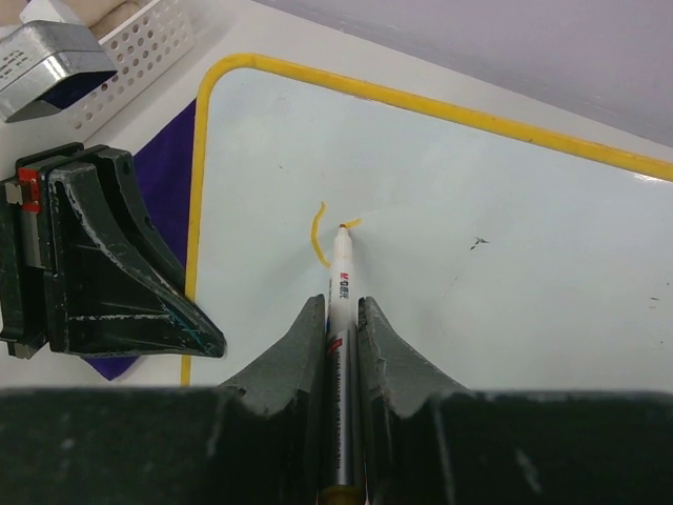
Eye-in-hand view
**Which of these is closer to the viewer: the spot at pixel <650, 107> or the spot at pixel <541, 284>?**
The spot at pixel <541, 284>.

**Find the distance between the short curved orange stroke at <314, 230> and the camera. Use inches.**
About 8.2 inches.

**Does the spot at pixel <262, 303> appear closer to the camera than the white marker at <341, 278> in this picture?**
No.

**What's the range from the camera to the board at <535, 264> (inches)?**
About 7.2 inches.

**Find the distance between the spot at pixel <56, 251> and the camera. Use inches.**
About 8.4 inches.

